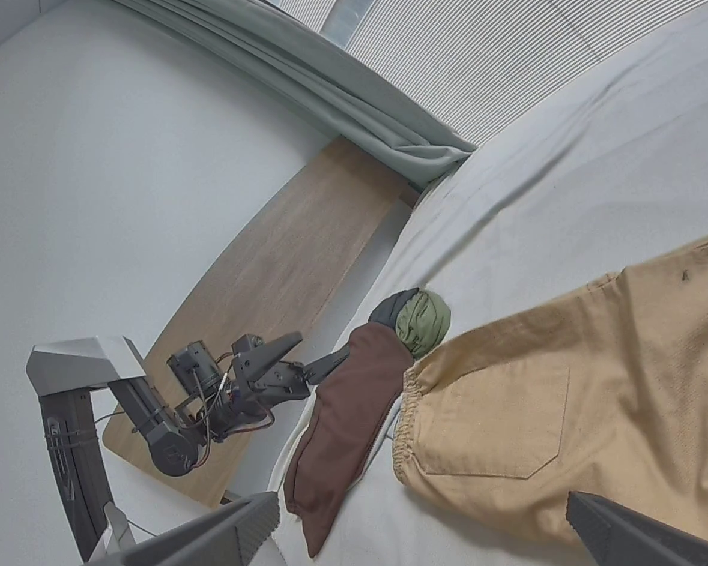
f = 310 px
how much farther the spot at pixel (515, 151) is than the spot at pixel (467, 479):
55.0 cm.
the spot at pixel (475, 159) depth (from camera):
107.8 cm.
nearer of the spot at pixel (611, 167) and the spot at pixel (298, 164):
The spot at pixel (611, 167).
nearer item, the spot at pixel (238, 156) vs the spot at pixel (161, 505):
The spot at pixel (161, 505).
